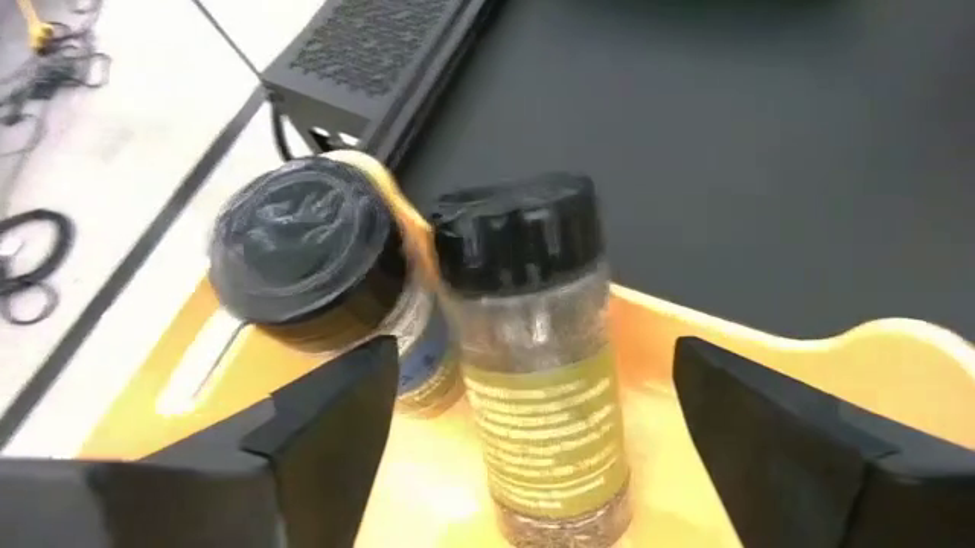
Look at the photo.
If a vertical line is drawn on the image halfway between the dark glossy lid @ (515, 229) and the dark-lidded jar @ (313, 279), is the dark-lidded jar to its left or right? left
To stop the dark glossy lid from being pushed sideways into the dark-lidded jar, which side of the dark glossy lid should a stopper go on, left or right, as the camera sees it? left
